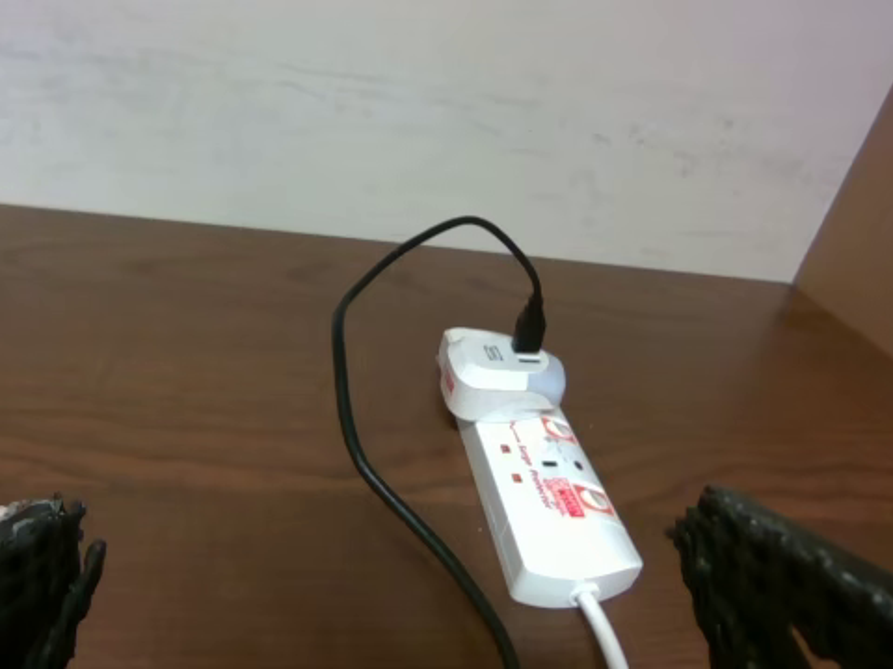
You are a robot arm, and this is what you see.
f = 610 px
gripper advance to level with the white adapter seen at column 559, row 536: 14.3 centimeters
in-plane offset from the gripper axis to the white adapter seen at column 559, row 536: Right by 8.7 centimeters, then down by 13.1 centimeters
